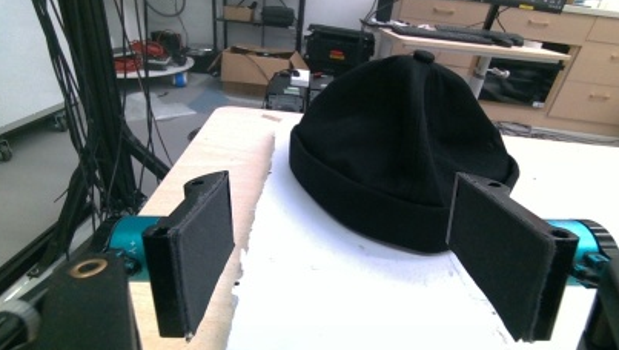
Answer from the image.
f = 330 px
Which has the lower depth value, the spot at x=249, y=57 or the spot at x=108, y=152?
The spot at x=108, y=152
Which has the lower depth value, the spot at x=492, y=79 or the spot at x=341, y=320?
The spot at x=341, y=320
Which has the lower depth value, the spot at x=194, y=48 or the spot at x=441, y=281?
The spot at x=441, y=281
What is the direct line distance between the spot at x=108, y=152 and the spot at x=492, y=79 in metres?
About 2.80 meters
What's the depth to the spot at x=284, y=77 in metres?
About 1.72 meters
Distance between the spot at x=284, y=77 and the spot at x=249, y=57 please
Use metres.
About 0.90 meters
